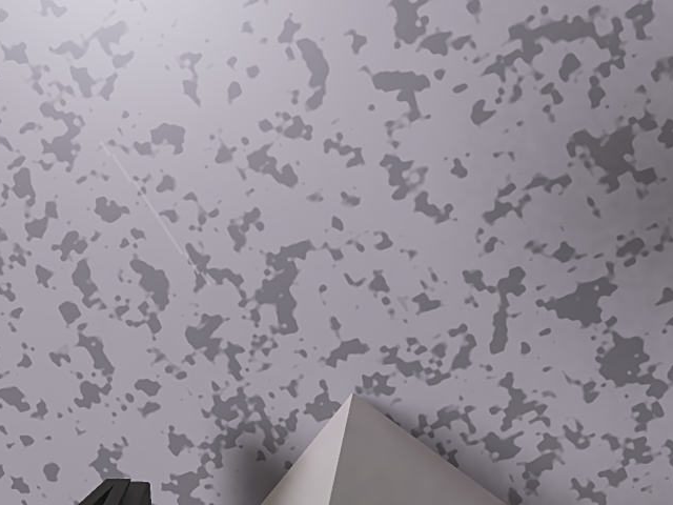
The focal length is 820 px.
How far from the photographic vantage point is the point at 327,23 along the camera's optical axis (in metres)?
0.106

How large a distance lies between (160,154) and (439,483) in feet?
0.193

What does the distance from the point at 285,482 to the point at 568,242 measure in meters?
0.052

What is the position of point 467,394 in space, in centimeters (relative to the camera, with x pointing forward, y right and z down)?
(11.6, 1.9, 2.0)

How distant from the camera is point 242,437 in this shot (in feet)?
0.399

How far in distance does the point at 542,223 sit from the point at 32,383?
0.078 m

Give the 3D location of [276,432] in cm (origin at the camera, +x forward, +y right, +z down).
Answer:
(12.1, -0.9, 2.7)

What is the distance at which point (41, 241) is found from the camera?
0.386ft

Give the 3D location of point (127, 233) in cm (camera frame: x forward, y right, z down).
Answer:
(11.6, -3.0, -0.3)

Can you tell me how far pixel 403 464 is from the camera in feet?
0.357

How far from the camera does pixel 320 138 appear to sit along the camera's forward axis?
0.110m

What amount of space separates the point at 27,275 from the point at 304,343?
0.042 metres

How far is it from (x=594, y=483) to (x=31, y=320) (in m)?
0.085

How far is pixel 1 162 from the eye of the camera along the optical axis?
0.115m

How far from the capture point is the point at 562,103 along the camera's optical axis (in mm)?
105

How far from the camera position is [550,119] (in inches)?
4.17

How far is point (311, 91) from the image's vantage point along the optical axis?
10.8 centimetres
